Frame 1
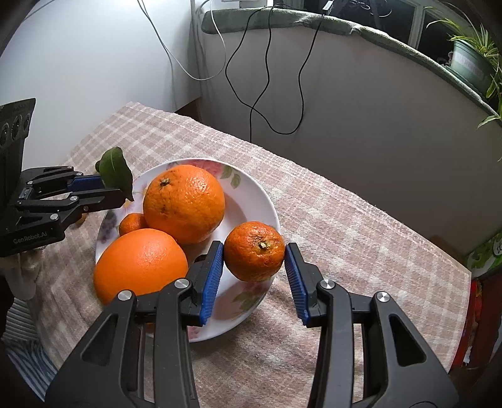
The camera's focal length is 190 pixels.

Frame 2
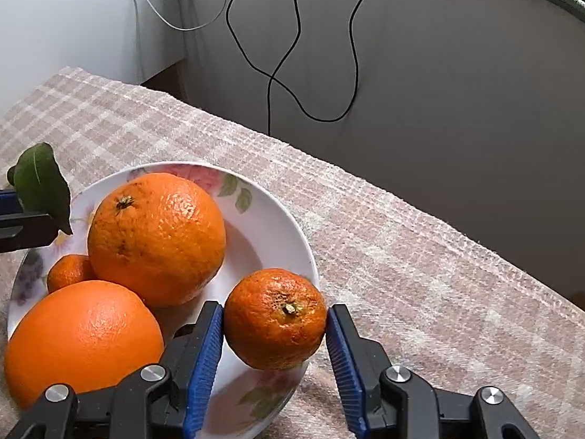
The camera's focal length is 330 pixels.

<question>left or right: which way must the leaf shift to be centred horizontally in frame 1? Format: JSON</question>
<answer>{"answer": "right"}</answer>
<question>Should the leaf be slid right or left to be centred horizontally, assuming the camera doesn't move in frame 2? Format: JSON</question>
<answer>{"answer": "right"}</answer>
